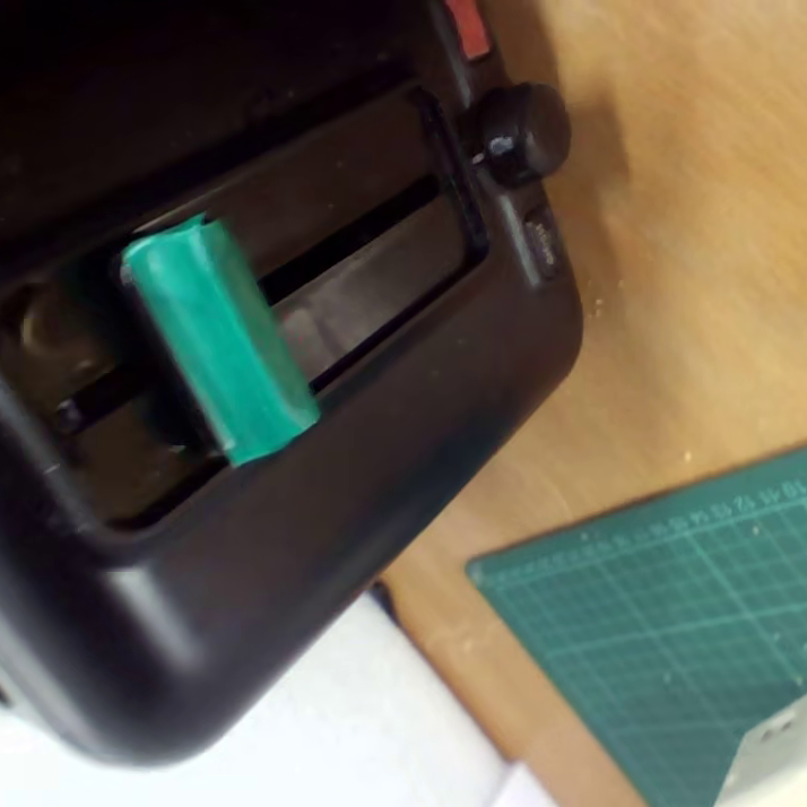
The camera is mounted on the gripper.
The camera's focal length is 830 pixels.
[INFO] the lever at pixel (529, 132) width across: 3.5cm.
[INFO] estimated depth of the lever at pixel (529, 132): 30.2cm.
